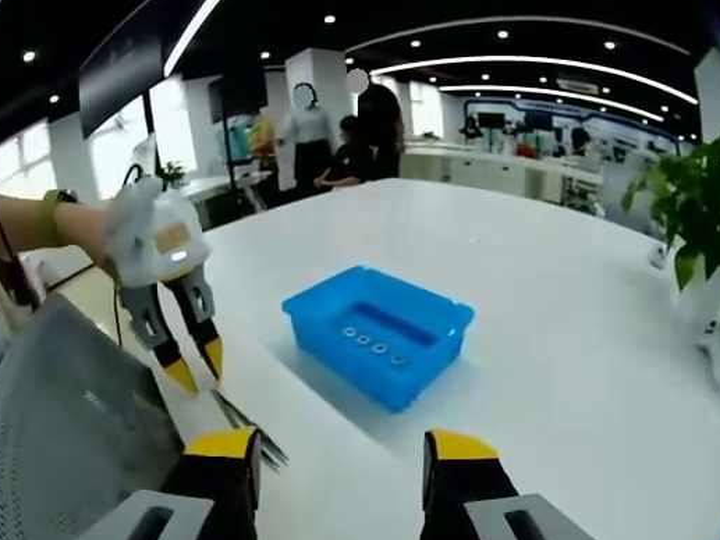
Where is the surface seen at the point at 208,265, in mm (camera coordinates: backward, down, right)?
(-562, -14, -318)

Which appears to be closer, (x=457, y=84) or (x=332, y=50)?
(x=332, y=50)

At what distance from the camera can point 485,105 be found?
510.4 cm

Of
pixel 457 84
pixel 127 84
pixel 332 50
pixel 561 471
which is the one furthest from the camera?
pixel 457 84

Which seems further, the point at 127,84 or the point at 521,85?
the point at 521,85

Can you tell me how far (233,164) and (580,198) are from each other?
485.6 cm

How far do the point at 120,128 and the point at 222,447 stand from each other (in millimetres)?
4584

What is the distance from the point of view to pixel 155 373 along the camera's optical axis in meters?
0.273

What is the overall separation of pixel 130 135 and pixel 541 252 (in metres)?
4.570

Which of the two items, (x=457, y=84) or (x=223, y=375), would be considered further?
(x=457, y=84)

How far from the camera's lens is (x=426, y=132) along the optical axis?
16.833 feet

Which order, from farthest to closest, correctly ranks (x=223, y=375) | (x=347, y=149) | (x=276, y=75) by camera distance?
1. (x=276, y=75)
2. (x=347, y=149)
3. (x=223, y=375)

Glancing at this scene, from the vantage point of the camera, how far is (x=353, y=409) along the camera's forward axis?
0.237m

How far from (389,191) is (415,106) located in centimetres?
579.0

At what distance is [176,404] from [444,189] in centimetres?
106.7

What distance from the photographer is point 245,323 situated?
366 mm

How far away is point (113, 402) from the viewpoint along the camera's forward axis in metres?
0.202

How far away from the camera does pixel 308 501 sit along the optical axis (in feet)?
0.518

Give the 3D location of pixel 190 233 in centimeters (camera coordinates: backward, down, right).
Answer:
(-18.0, -2.7, -11.7)

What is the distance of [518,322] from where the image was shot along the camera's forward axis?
0.330 m

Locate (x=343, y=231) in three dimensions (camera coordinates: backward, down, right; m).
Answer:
(-0.672, -0.088, -0.038)

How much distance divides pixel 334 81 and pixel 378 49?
114.2 cm

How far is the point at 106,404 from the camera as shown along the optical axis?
191 mm
